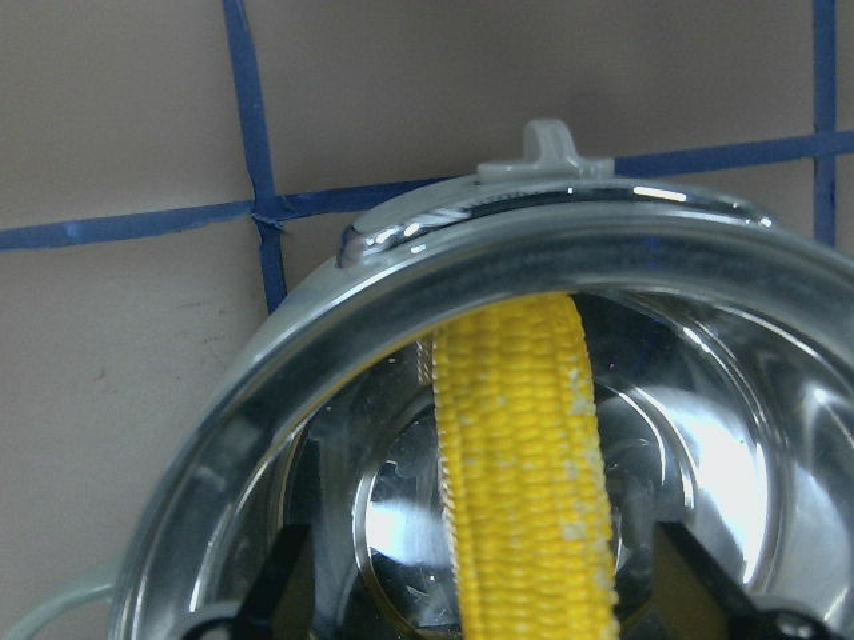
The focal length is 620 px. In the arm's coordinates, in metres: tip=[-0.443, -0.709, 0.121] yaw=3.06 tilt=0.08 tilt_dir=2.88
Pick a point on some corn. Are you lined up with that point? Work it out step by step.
Corn: at (523, 476)
Spot straight below the gripper: (464, 495)
Gap right in the picture ~ 0.019 m
Gap up in the picture ~ 0.006 m
Picture right, in the arm's axes = (cos(yaw), sin(yaw)) = (cos(3.06), sin(3.06)) = (-0.997, 0.082)
Picture up, in the arm's axes = (-sin(yaw), cos(yaw)) = (-0.082, -0.997)
Move = gap right * picture right + gap up * picture up = 0.019 * (-0.997, 0.082) + 0.006 * (-0.082, -0.997) = (-0.019, -0.004) m
Target = tip + move = (-0.443, -0.709) + (-0.019, -0.004) = (-0.462, -0.713) m
Length of the move = sqrt((-0.019)**2 + (-0.004)**2) = 0.019 m
Lined up (within 0.02 m)? 0.019 < 0.02, so yes
